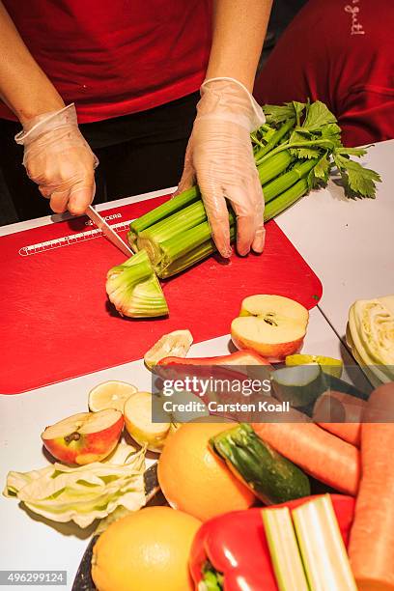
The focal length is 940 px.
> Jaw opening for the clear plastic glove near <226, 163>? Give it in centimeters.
8.3 centimeters
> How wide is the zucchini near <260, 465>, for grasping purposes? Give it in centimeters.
3.6 centimeters
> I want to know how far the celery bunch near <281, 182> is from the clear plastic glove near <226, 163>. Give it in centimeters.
10.2 centimeters
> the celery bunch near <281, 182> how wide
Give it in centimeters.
9.5 centimeters
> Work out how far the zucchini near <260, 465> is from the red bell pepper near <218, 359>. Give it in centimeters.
17.6 centimeters
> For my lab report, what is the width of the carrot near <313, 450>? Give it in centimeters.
3.8 centimeters
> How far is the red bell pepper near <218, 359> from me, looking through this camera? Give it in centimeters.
92.5 centimeters
